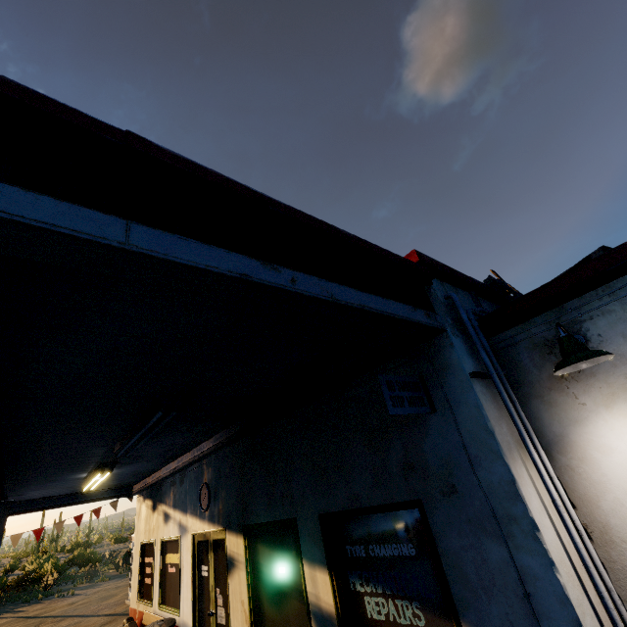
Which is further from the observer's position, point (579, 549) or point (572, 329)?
point (572, 329)

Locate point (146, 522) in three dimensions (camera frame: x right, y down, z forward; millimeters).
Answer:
(-5532, 6927, 10383)

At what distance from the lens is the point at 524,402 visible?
3.46 metres

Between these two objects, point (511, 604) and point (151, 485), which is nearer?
point (511, 604)

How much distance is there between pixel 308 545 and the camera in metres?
4.42

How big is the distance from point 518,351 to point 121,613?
61.2ft

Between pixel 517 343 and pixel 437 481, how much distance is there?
5.89 feet

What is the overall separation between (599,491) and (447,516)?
4.55 ft

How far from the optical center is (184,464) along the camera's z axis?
26.0 feet

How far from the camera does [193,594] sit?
6949 millimetres

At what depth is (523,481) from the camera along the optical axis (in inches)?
107

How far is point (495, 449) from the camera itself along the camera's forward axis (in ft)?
9.20

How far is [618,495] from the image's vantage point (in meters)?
2.79

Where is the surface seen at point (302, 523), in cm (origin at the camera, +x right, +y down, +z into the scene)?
(-16, 307, 459)

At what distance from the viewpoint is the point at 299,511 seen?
184 inches

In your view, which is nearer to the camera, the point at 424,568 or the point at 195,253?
the point at 195,253

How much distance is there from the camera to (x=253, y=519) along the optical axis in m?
5.58

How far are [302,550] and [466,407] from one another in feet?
10.9

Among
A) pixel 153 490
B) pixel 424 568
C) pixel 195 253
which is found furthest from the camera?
pixel 153 490

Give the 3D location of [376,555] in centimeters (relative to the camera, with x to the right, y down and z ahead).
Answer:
(73, 279, 361)

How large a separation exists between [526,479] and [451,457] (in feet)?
2.03

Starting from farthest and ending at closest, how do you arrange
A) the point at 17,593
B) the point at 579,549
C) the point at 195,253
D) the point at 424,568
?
the point at 17,593, the point at 424,568, the point at 579,549, the point at 195,253

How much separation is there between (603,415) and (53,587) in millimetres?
38186
